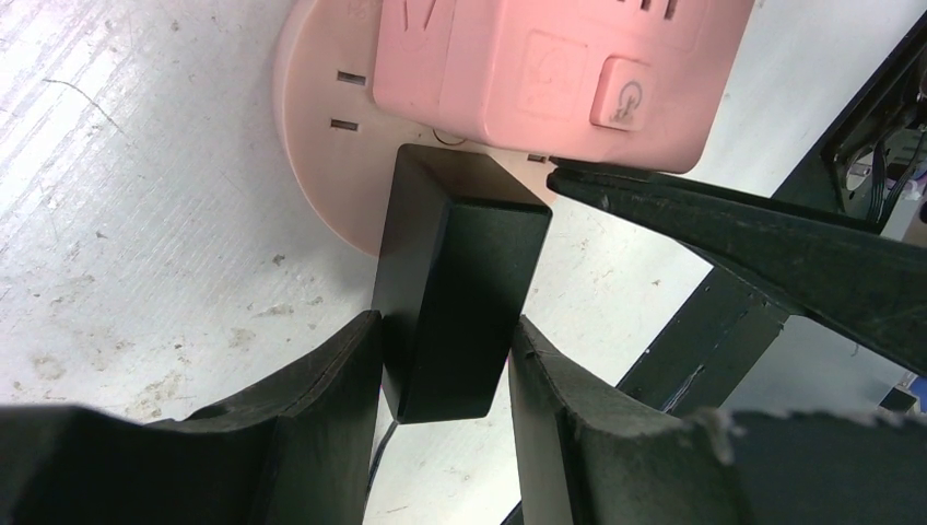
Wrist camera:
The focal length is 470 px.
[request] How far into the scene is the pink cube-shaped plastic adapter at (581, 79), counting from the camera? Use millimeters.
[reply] 83 mm
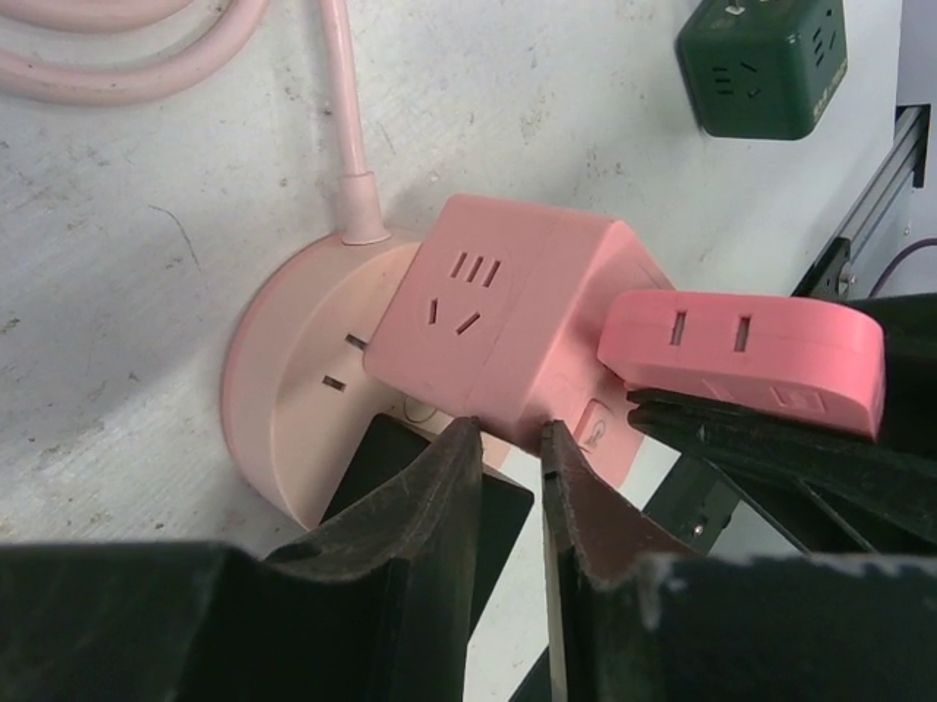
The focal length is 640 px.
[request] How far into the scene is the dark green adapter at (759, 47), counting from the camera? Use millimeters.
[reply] 272 mm
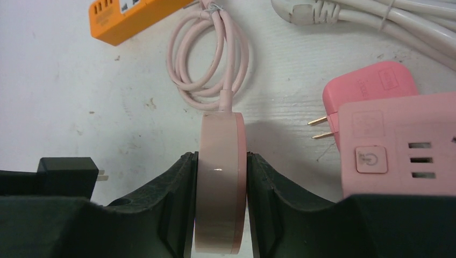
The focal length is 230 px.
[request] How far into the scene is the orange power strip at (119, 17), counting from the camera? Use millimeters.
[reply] 279 mm
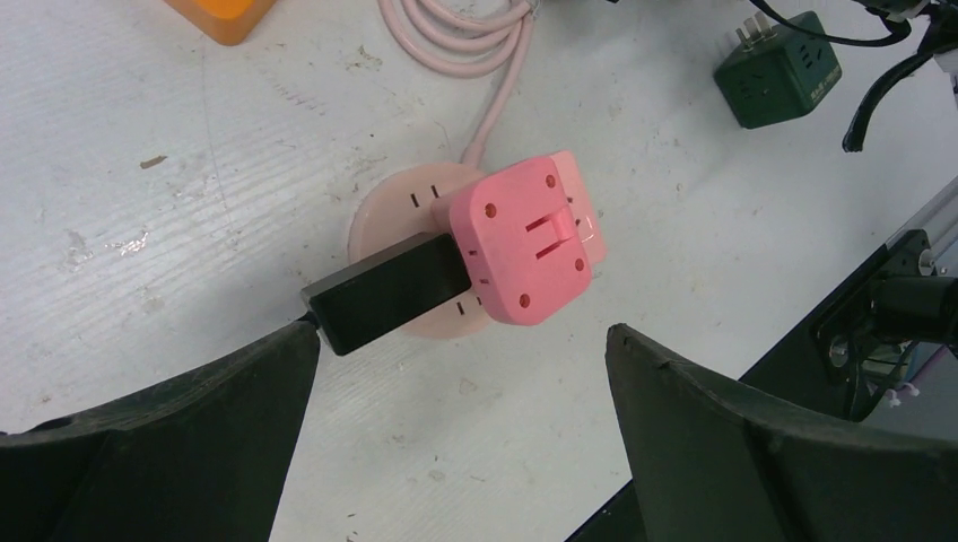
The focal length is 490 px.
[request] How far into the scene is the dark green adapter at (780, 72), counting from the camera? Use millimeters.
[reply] 347 mm
